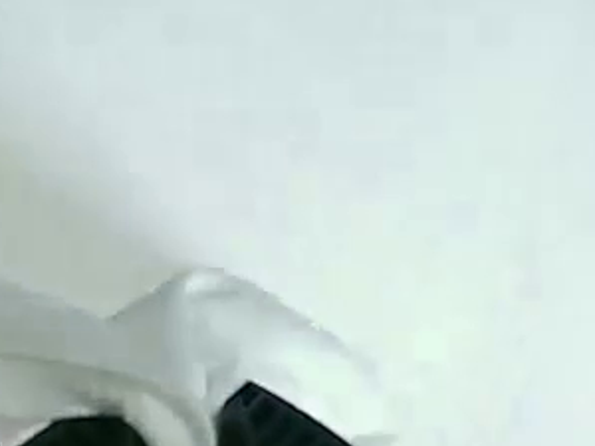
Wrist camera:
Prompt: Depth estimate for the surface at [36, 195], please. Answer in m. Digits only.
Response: 0.257

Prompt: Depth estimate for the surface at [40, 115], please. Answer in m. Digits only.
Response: 0.265

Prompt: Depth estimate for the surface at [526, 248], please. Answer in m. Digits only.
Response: 0.305

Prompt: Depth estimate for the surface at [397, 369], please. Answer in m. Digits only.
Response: 0.277

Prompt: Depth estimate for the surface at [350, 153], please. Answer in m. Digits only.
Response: 0.295

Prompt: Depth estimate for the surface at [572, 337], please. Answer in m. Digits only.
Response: 0.299

